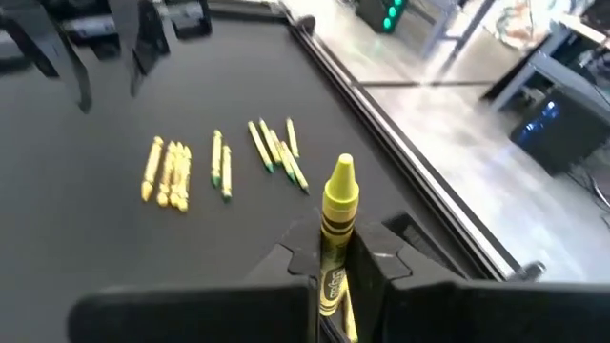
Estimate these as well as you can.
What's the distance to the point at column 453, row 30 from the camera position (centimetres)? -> 325.1 cm
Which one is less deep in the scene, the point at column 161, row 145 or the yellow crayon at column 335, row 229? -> The yellow crayon at column 335, row 229
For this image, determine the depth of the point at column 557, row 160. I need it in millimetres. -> 2292 mm
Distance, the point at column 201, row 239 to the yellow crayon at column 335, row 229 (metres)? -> 0.267 m
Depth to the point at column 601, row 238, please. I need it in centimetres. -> 194.5 cm
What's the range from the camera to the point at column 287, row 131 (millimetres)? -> 472 mm
